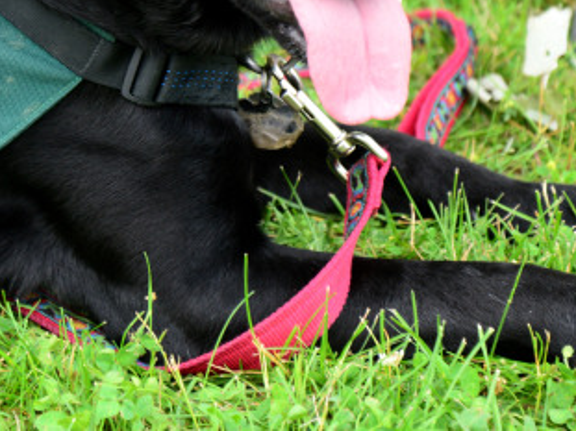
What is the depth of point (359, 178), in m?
1.60
